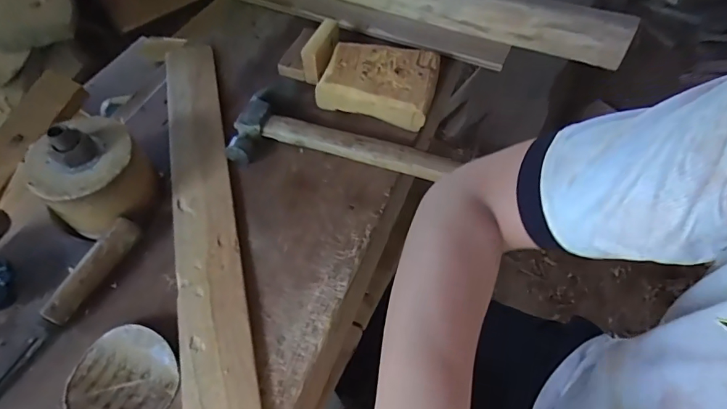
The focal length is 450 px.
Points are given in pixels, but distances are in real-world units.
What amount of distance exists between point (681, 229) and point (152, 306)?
427 millimetres

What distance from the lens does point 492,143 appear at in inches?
60.10

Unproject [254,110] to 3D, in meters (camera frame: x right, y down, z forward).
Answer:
(-0.126, -0.110, 0.529)

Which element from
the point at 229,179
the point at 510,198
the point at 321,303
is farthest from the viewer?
the point at 229,179

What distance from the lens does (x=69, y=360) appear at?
1.326ft

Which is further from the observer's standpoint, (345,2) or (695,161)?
(345,2)

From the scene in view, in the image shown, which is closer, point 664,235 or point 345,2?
point 664,235

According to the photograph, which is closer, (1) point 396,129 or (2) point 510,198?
(2) point 510,198

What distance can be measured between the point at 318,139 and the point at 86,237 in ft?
0.879

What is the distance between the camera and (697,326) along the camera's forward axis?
26.2cm

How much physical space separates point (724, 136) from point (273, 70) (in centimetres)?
51.4

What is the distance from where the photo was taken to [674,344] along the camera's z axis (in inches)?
11.08

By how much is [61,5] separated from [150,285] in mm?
1553

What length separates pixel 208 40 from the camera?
0.639 metres

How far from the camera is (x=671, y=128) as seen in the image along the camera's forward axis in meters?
0.256

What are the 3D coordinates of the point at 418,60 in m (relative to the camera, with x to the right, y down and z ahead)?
(0.067, -0.176, 0.553)

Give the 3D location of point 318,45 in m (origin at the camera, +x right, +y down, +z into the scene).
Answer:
(-0.056, -0.196, 0.561)

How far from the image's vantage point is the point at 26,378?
1.310 ft

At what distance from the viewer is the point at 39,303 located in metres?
0.437

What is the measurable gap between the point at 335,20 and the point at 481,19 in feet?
0.657

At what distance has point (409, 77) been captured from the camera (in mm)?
534

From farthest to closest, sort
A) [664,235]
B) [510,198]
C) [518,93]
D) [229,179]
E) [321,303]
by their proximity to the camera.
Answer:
[518,93] > [229,179] > [321,303] > [510,198] > [664,235]
